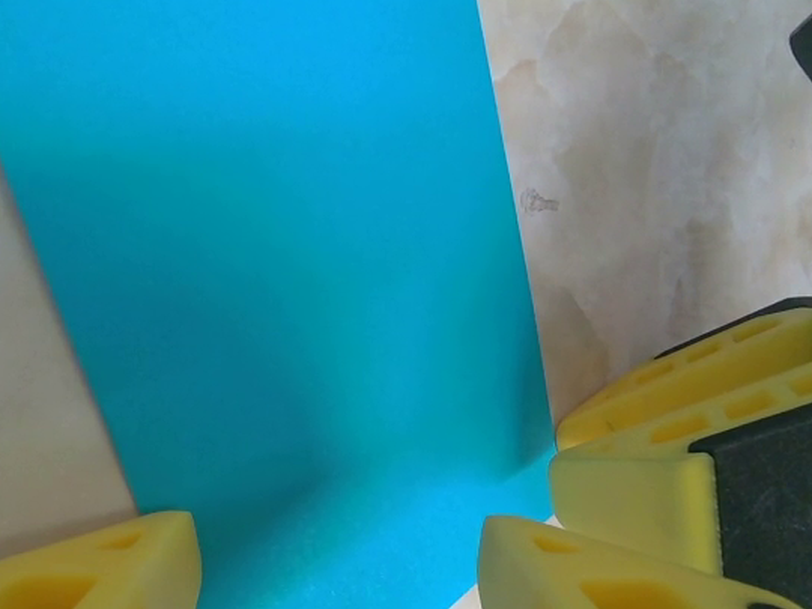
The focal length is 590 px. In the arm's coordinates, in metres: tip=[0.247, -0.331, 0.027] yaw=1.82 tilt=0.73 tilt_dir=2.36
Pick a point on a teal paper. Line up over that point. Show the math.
Teal paper: at (253, 155)
Spot straight below the gripper: (288, 512)
Offset right in the picture ≈ -0.007 m
Offset up in the picture ≈ 0.061 m
Picture right, in the arm's axes = (cos(yaw), sin(yaw)) = (cos(1.82), sin(1.82)) = (-0.247, 0.969)
Picture up, in the arm's axes = (-sin(yaw), cos(yaw)) = (-0.969, -0.247)
Move = offset right · picture right + offset up · picture up = -0.007 · (-0.247, 0.969) + 0.061 · (-0.969, -0.247) = (-0.057, -0.022) m
Target = tip + move = (0.247, -0.331) + (-0.057, -0.022) = (0.190, -0.353) m
Distance to move = √((-0.057)² + (-0.022)²) = 0.061 m
Lined up to begin with (within 0.02 m)? 0.061 ≥ 0.02, so no
